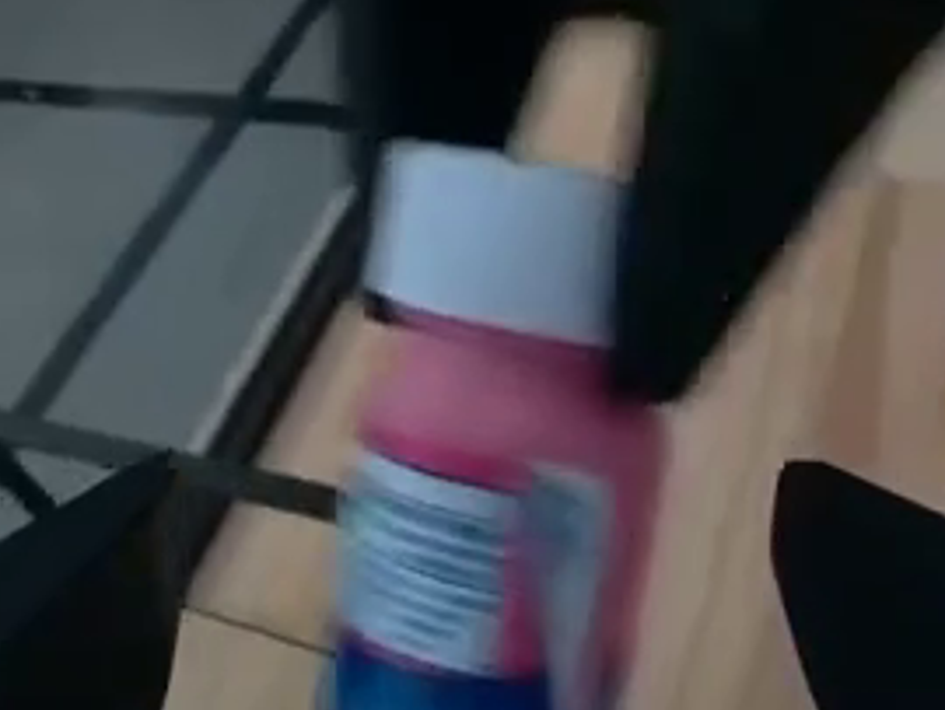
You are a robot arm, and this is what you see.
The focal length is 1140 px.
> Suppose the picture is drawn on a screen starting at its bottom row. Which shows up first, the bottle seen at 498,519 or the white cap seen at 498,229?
The bottle
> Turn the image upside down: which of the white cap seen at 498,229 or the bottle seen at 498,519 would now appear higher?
The bottle
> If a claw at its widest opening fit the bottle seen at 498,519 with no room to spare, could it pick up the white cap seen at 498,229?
Yes
